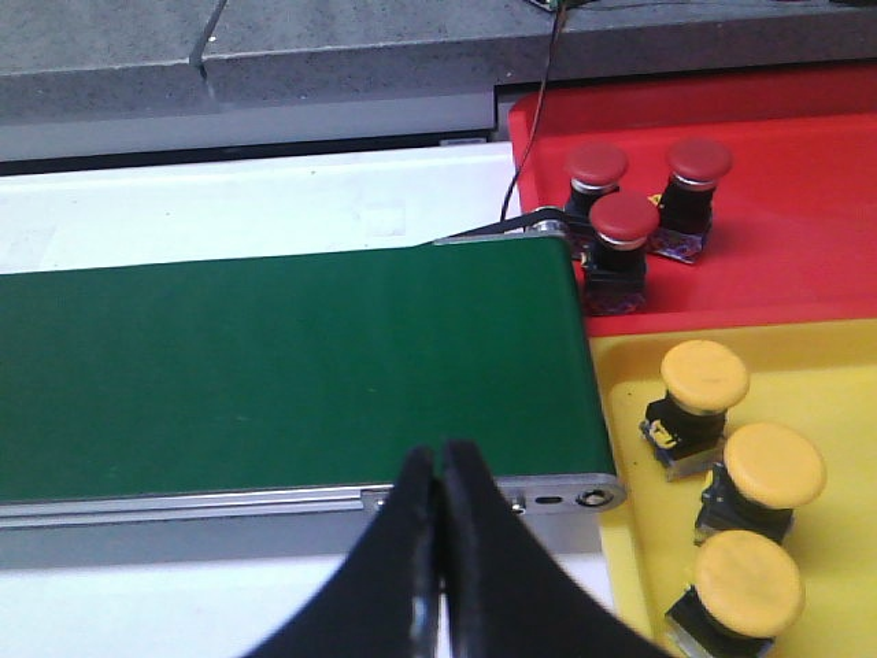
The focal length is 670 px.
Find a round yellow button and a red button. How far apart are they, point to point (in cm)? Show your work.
Round yellow button: pixel (774, 466), depth ~ 27.5 cm
Red button: pixel (622, 215), depth ~ 37.8 cm
Difference across the image ~ 12.1 cm
Depth difference = 37.8 - 27.5 = 10.3 cm
Total distance = sqrt(difference across the image**2 + depth difference**2) = sqrt(12.1**2 + 10.3**2) = 15.9 cm
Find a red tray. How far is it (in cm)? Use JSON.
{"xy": [789, 257], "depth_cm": 45.0}
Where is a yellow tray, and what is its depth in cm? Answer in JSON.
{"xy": [814, 370], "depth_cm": 39.1}
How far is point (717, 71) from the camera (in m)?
0.52
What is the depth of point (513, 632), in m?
0.06
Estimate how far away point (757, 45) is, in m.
0.49
